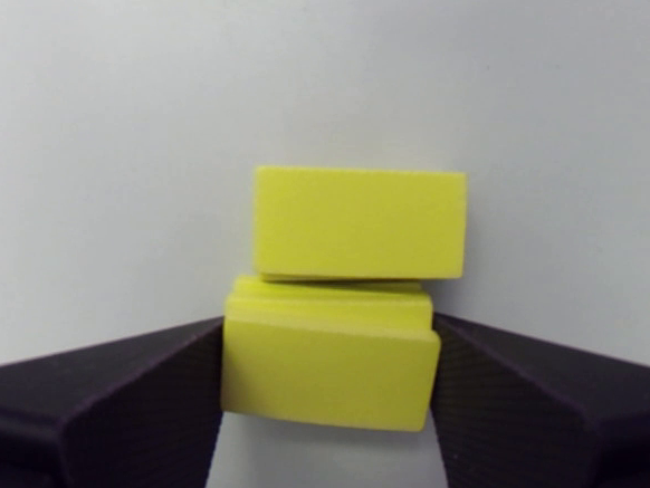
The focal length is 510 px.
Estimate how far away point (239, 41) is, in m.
0.113
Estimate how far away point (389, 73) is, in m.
0.112
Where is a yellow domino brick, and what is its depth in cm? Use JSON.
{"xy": [349, 222], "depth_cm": 10.4}
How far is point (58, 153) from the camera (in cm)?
11.5
